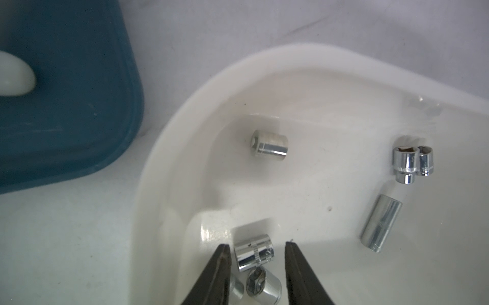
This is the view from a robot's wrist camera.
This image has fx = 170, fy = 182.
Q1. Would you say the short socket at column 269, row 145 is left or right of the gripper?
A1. I'd say right.

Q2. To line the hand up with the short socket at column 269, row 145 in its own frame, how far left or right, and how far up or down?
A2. The alignment correction needed for the short socket at column 269, row 145 in the tool frame is 12 millimetres right and 42 millimetres up.

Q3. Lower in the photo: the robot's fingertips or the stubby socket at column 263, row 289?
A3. In the photo, the stubby socket at column 263, row 289 appears lower than the robot's fingertips.

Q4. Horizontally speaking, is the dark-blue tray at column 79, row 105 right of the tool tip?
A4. nope

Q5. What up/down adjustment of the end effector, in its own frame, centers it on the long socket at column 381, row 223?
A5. The gripper's vertical error to the long socket at column 381, row 223, expressed in its own frame, is 34 millimetres down.

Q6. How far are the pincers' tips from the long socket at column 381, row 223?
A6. I estimate 130 millimetres.

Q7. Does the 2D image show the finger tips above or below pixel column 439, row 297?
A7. The finger tips appear above pixel column 439, row 297 in the 2D image.

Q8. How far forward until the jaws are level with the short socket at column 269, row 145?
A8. The short socket at column 269, row 145: 37 millimetres.

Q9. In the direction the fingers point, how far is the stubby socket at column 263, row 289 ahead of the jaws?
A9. 6 millimetres more.

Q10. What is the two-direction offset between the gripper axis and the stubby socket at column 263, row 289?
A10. Approximately 9 millimetres right and 49 millimetres down.

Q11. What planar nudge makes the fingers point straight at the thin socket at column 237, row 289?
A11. Move 10 millimetres left and 55 millimetres down to align with the thin socket at column 237, row 289.

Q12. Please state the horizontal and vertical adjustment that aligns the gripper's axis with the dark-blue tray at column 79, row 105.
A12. In the tool frame, pointing the fingers straight at the dark-blue tray at column 79, row 105 calls for a shift of 81 millimetres left and 70 millimetres up.

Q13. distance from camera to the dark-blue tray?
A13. It's 80 millimetres away.

